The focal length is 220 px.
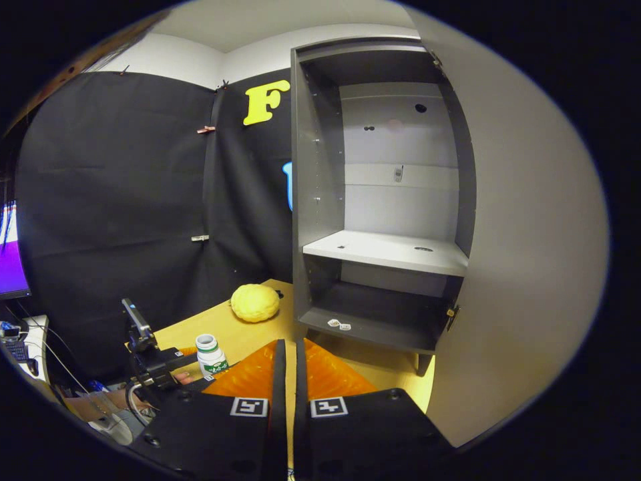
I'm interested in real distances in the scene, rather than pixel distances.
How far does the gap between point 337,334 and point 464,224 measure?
1.303ft

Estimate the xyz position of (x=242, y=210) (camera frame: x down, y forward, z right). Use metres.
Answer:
(-0.153, 0.895, -0.346)

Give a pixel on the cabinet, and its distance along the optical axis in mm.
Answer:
(382, 254), 373 mm

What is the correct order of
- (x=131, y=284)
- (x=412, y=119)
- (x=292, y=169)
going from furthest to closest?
(x=131, y=284) → (x=412, y=119) → (x=292, y=169)

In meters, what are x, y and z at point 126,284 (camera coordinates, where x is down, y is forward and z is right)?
(0.229, 0.663, -0.884)

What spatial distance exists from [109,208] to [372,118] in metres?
1.082

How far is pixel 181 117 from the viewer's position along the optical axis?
765 mm

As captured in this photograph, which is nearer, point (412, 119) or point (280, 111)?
point (412, 119)

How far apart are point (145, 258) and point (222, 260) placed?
0.396 meters

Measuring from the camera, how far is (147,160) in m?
0.683

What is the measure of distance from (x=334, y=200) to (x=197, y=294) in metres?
0.937

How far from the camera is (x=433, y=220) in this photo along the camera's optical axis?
1.724 feet

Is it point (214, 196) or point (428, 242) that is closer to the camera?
point (428, 242)

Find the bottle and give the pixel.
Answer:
(210,354)

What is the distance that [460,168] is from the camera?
44.4 centimetres

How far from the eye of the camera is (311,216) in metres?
0.434

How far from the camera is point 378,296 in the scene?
0.556m

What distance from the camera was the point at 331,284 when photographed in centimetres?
58.4

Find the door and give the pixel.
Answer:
(523, 268)

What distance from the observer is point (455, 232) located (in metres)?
0.500
